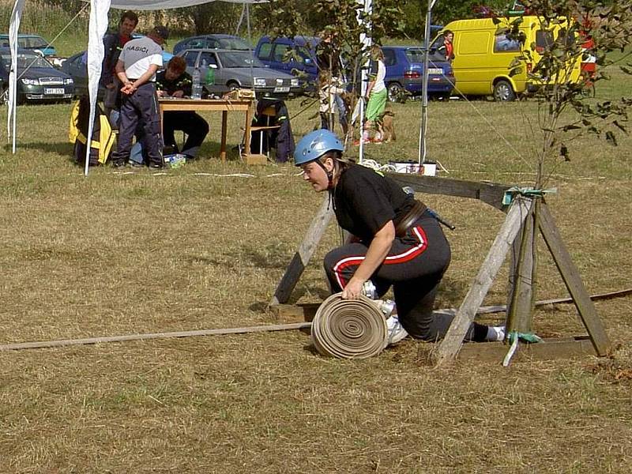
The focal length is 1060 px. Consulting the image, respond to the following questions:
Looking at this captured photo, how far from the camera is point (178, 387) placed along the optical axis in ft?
17.8

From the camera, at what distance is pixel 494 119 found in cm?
2209

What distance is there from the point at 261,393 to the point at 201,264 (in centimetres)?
333

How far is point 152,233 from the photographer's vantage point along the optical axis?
9891 millimetres

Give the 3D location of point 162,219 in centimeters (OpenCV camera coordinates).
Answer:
(-155, -18, 1063)

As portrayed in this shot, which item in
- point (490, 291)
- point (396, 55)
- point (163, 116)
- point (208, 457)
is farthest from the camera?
point (396, 55)

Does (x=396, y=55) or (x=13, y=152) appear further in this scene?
(x=396, y=55)

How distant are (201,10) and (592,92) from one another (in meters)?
37.2

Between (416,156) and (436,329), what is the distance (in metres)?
9.88

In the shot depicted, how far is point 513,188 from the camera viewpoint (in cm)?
568

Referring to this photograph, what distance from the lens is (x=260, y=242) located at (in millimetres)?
9547

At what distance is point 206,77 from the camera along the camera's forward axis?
2181 centimetres

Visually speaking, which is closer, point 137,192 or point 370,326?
point 370,326

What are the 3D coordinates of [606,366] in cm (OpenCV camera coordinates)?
(158, 70, 573)

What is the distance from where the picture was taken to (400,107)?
24172 mm

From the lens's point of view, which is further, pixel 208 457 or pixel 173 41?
pixel 173 41

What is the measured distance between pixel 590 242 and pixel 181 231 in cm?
381

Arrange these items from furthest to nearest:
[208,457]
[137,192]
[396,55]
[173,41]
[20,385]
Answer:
[173,41]
[396,55]
[137,192]
[20,385]
[208,457]

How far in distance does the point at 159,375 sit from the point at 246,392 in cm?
55

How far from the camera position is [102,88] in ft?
45.9

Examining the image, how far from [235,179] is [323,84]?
5.42 metres

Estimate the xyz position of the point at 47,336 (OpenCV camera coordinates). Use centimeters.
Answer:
(-165, 61, 651)

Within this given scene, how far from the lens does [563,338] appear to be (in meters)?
6.28
